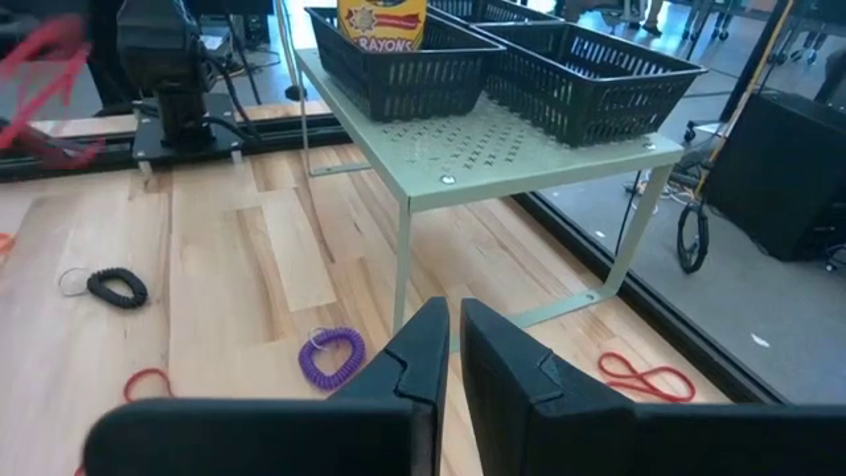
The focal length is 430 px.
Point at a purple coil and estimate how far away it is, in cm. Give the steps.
Position in the image: (324, 381)
Edges: (306, 378), (359, 334)
Apparent size = √((359 - 306)² + (378 - 334)²) = 69 px
Physical size ≈ 5.1 cm
Distance = focal length · physical size / apparent size = 430 · 5.1 / 69 = 31.8 cm
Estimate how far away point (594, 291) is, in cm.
41.0
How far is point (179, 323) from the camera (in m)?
0.35
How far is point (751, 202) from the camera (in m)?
1.95
